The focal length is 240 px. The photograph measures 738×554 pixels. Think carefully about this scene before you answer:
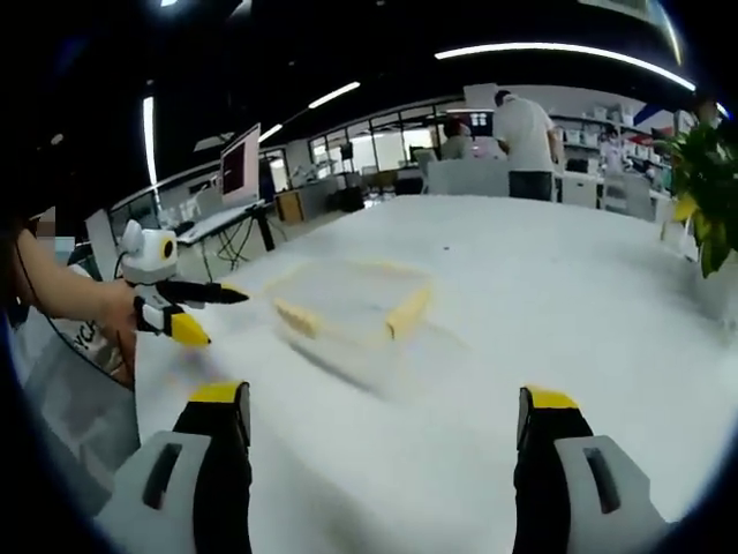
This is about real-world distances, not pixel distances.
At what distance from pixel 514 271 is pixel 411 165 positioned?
4.72 meters

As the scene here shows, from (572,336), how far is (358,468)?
0.823 feet

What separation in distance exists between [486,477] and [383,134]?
5.57 m

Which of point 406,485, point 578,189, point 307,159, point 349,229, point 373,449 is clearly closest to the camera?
point 406,485

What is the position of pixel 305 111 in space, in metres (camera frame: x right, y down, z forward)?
(-1.534, -3.615, 4.097)

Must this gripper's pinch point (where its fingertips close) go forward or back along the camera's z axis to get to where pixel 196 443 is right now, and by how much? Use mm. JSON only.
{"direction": "back", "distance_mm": 77}

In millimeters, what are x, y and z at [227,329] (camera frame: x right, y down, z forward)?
(-246, 78, 343)

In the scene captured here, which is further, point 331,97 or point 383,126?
point 383,126

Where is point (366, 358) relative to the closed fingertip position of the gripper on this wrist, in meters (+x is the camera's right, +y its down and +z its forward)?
(-0.023, 0.026, 0.123)

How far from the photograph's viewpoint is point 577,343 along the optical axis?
0.19m

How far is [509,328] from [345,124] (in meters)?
5.70

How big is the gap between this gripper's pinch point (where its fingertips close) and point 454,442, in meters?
0.08

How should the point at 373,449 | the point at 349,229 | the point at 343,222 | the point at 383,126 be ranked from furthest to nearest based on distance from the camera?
the point at 383,126, the point at 343,222, the point at 349,229, the point at 373,449

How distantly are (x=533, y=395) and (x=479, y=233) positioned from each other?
1.643 ft

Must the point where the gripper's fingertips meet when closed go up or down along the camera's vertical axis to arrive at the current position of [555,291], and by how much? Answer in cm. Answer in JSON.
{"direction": "up", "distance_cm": 4.2}

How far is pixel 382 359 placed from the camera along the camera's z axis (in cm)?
24.4

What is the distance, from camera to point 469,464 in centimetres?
12.9

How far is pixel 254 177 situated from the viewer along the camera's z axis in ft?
2.03

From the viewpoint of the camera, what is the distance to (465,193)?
1.29 metres

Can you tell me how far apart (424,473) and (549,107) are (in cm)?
439.5

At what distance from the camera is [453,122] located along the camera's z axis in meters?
2.26

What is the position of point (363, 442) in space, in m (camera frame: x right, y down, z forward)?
(-0.011, 0.127, 0.164)

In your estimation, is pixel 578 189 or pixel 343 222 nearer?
pixel 343 222

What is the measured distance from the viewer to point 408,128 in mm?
4369

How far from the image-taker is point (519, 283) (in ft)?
1.04

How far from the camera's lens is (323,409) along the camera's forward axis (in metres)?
0.20
